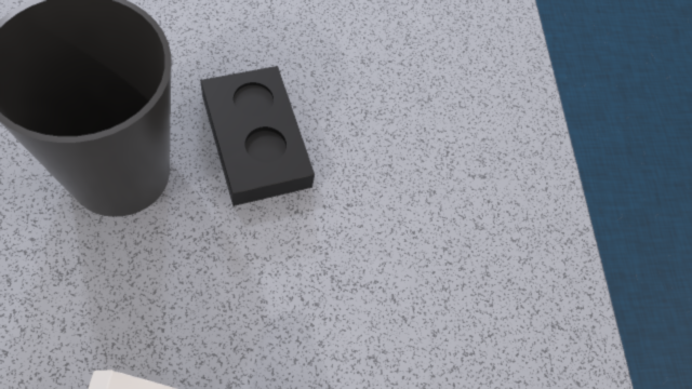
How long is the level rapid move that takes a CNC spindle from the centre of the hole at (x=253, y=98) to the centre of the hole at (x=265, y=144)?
1.4 in
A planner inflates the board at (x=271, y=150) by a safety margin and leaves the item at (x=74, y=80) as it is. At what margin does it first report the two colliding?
1.2 in
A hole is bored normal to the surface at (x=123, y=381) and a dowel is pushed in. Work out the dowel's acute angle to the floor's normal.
40°
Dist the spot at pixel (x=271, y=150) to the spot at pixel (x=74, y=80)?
4.8 in
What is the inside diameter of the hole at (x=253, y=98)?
1.0 in
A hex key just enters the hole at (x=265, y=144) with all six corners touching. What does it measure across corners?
1.0 in
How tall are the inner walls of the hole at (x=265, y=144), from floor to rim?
0.2 in
